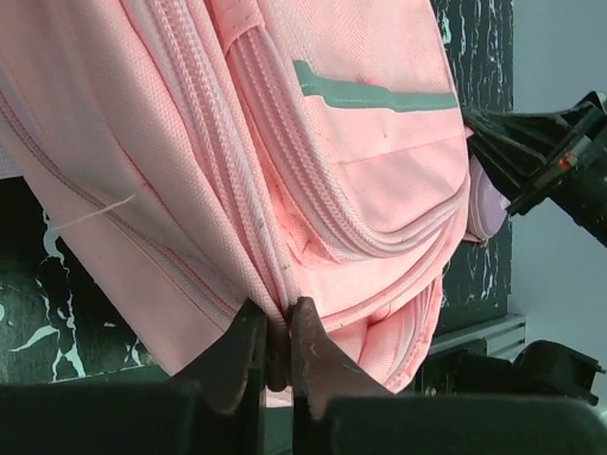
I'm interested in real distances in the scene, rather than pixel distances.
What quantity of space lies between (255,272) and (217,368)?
0.148 ft

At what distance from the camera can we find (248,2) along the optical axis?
0.120 m

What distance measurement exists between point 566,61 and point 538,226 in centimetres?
28.0

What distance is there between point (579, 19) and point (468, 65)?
300 millimetres

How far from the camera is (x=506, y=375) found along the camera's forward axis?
53.0 cm

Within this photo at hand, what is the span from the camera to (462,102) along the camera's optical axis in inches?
24.86

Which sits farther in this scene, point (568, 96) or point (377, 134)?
point (568, 96)

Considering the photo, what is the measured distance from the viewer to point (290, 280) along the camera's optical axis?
0.129m

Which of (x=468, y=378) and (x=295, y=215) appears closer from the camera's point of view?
(x=295, y=215)

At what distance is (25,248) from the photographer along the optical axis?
0.222 meters

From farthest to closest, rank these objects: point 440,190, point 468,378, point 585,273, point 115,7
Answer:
point 585,273 → point 468,378 → point 440,190 → point 115,7

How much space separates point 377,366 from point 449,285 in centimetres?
42.8

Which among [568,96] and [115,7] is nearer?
[115,7]

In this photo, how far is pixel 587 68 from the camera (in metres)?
0.780

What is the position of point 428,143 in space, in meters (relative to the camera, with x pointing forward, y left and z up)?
(0.237, -0.063, 0.042)

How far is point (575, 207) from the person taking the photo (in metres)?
0.389

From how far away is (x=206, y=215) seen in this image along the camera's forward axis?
120 mm

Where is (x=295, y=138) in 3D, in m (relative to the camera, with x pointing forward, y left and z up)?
(0.134, 0.002, 0.025)

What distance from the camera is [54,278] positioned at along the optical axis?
23.2cm

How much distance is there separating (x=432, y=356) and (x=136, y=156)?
501 mm

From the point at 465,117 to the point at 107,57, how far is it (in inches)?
13.47

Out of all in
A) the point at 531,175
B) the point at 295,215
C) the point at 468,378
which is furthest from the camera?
the point at 468,378

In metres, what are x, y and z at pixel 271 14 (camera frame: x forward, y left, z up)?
(0.126, 0.009, 0.057)
